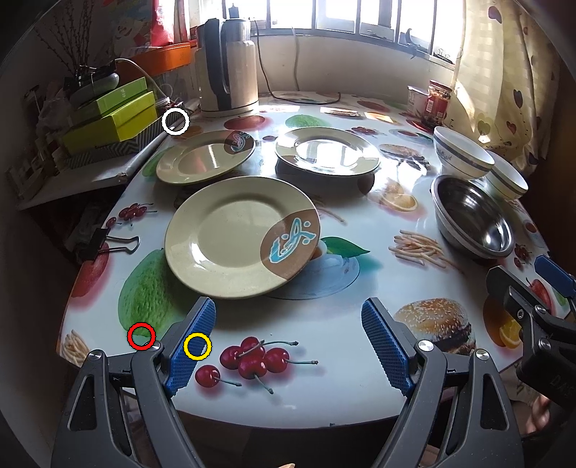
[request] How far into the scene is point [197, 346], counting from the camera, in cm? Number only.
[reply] 8.6
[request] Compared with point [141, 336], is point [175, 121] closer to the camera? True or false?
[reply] false
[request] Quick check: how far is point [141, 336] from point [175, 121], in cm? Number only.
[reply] 52.9
